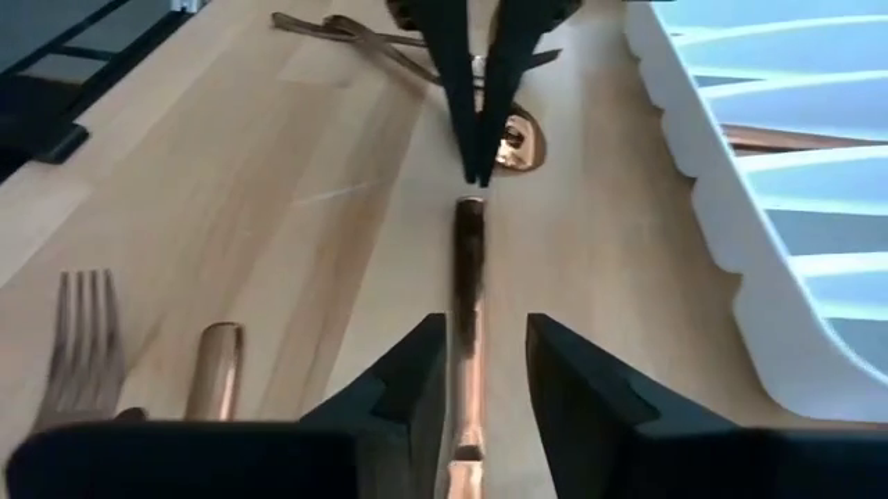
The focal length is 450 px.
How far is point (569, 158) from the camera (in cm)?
23.7
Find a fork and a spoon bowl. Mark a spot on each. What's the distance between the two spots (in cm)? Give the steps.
Fork: pixel (83, 333), depth: about 16.4 cm
Spoon bowl: pixel (516, 139), depth: about 24.2 cm
Difference across the image: about 19.4 cm
Depth difference = 24.2 - 16.4 = 7.8 cm
Straight-line distance = sqrt(difference across the image^2 + depth difference^2) = sqrt(19.4^2 + 7.8^2) = 20.9 cm
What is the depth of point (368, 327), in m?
0.17
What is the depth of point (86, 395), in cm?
15.0
